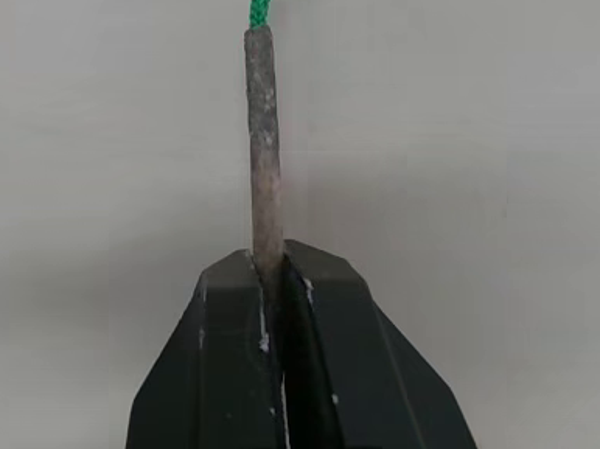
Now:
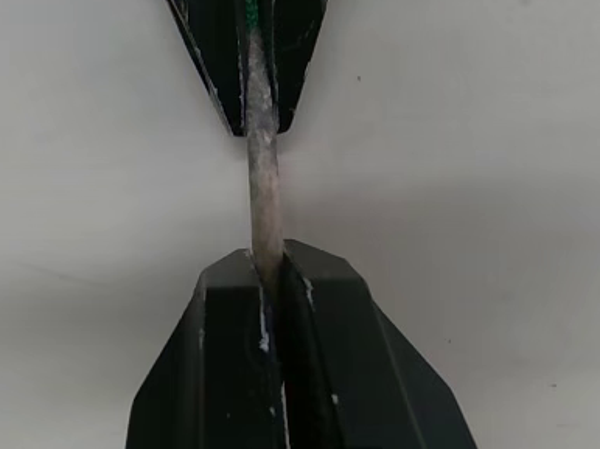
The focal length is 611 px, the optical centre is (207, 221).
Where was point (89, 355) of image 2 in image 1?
[61, 200]
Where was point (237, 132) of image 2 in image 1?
moved
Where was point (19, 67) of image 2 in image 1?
out of view
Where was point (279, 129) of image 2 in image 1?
moved
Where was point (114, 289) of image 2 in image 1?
[84, 138]
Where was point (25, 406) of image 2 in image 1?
[1, 250]
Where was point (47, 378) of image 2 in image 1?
[21, 223]
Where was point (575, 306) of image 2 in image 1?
[526, 146]
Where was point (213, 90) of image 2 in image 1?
moved
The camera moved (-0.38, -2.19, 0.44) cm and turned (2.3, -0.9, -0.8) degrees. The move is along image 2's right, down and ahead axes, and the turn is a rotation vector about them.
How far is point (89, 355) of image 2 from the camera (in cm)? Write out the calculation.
In image 1: (61, 200)
Lens distortion: small
With the camera's turn undone = (61, 200) rotated by (-2.3, 0.9, 0.8) degrees = (71, 223)
Parallax in y = 223 - 355 = -132 px
Pixels from centre = 223 - 221 = 2 px
Depth = (focal length * move down - pixels from centre * move ahead) / parallax = (611 * (-2.19) - 2 * 0.44) / (-132) = (-1338.09 - 0.88) / (-132) = -1338.97 / (-132) = 10.1 cm
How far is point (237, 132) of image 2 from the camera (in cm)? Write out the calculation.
In image 1: it moved, so can't triangulate
Depth ~ 9.8 cm
